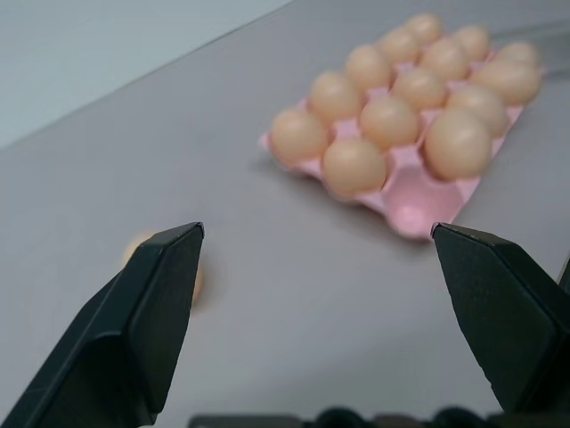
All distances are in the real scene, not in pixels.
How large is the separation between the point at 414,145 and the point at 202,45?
25.7 centimetres

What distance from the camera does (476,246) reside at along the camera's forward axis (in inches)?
3.23

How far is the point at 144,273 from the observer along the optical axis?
68mm

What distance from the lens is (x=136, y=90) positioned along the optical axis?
12.53 inches

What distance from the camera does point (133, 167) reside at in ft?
0.851

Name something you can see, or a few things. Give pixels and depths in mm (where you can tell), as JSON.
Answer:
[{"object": "carton", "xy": [414, 191], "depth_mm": 228}, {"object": "egg", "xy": [198, 283]}]

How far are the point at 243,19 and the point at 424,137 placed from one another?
280 mm

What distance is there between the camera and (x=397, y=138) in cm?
22.6

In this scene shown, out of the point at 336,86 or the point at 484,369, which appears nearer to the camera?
the point at 484,369

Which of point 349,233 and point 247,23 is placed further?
point 247,23

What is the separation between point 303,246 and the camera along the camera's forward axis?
21.9 centimetres

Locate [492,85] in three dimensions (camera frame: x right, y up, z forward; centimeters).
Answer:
(15.0, 9.5, 25.2)

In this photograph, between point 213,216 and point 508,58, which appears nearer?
point 213,216

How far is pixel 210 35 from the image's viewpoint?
379mm

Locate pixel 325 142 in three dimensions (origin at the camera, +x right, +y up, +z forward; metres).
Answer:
(0.026, 0.048, 0.229)

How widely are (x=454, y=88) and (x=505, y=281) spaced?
0.772ft

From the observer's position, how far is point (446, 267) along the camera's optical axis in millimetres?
97
